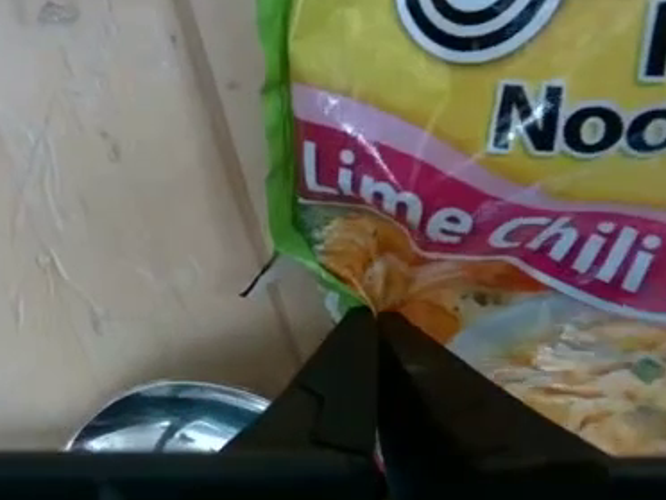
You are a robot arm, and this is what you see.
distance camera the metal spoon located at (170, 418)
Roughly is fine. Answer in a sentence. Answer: The camera is separated from the metal spoon located at (170, 418) by 12 centimetres.
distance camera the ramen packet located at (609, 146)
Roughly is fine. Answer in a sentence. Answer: The camera is separated from the ramen packet located at (609, 146) by 9 centimetres.
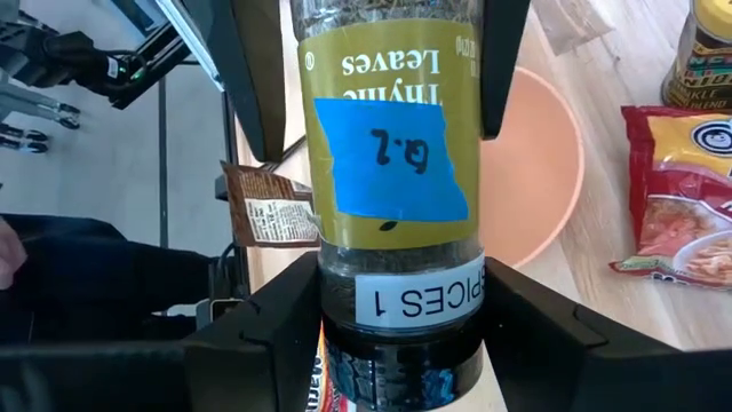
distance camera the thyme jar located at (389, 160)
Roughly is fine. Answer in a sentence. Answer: The camera is separated from the thyme jar located at (389, 160) by 7 centimetres.
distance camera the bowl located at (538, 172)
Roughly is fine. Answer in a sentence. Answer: The camera is separated from the bowl located at (538, 172) by 26 centimetres.
